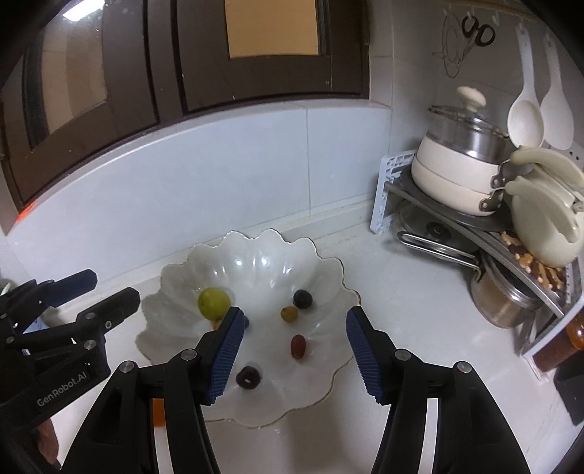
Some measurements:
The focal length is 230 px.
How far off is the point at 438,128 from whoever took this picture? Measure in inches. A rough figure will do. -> 10 inches
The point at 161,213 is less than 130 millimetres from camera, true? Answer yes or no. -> No
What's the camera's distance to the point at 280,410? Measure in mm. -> 177 millimetres
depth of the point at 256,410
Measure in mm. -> 184 millimetres
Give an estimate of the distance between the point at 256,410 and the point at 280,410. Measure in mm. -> 28 millimetres
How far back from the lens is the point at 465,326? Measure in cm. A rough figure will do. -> 27 centimetres
